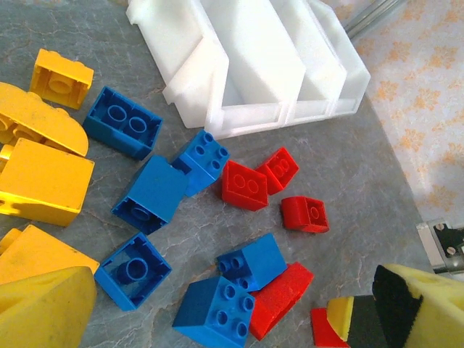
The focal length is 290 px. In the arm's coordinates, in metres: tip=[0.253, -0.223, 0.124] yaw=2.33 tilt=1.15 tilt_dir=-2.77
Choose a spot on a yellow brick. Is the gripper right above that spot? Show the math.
Yellow brick: at (61, 80)
Going straight down, the gripper lands at: (121, 308)
Gap right in the image: about -0.068 m
Gap up in the image: about 0.127 m
Image right, in the arm's axes = (cos(yaw), sin(yaw)) = (cos(2.33), sin(2.33)) = (-0.688, 0.725)
Image up, in the arm's axes = (-sin(yaw), cos(yaw)) = (-0.725, -0.688)
Move = gap right * image right + gap up * image up = -0.068 * (-0.688, 0.725) + 0.127 * (-0.725, -0.688) = (-0.045, -0.137) m
Goal = tip + move = (0.253, -0.223) + (-0.045, -0.137) = (0.208, -0.360) m
Length of the move = sqrt((-0.045)^2 + (-0.137)^2) = 0.144 m
Lined up (within 0.02 m)? 0.144 >= 0.02, so no
